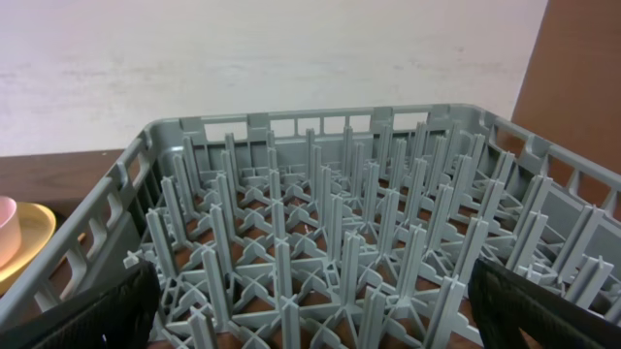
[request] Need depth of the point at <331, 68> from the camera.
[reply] approx. 55.8 cm
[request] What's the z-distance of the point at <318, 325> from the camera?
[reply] approx. 24.9 cm
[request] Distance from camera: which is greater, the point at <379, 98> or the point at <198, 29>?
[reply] the point at <379, 98>
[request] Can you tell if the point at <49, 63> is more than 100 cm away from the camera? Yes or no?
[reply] no
